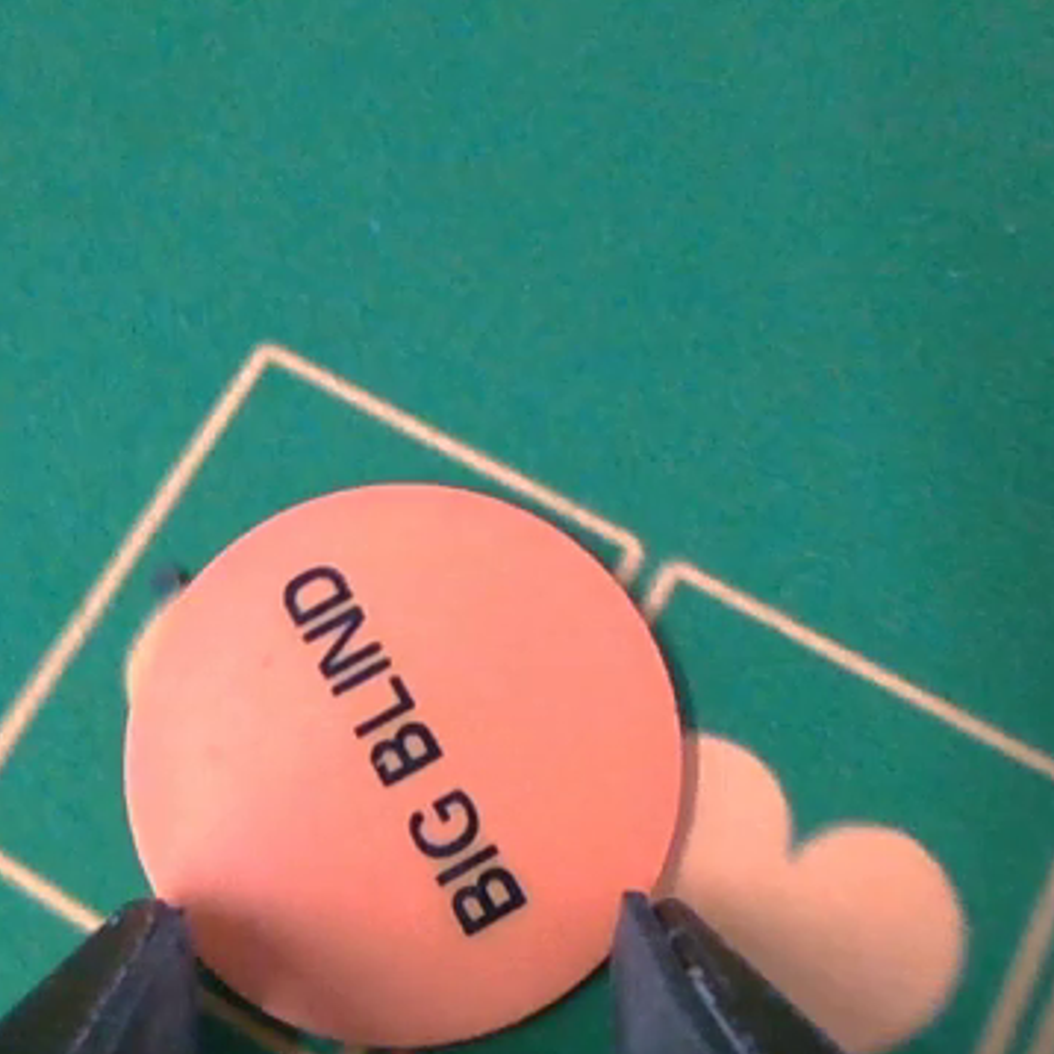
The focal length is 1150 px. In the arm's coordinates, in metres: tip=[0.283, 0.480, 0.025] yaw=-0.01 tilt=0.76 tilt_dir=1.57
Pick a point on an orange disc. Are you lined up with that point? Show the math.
Orange disc: at (407, 769)
Spot straight below the gripper: (404, 971)
Offset right in the picture ≈ 0.001 m
Offset up in the picture ≈ 0.016 m
Picture right, in the arm's axes = (cos(yaw), sin(yaw)) = (cos(-0.01), sin(-0.01)) = (1.000, -0.010)
Picture up, in the arm's axes = (-sin(yaw), cos(yaw)) = (0.010, 1.000)
Move = offset right * picture right + offset up * picture up = 0.001 * (1.000, -0.010) + 0.016 * (0.010, 1.000) = (0.001, 0.016) m
Goal = tip + move = (0.283, 0.480) + (0.001, 0.016) = (0.284, 0.496) m
Length of the move = sqrt(0.001^2 + 0.016^2) = 0.016 m
Lined up (within 0.02 m)? 0.016 < 0.02, so yes
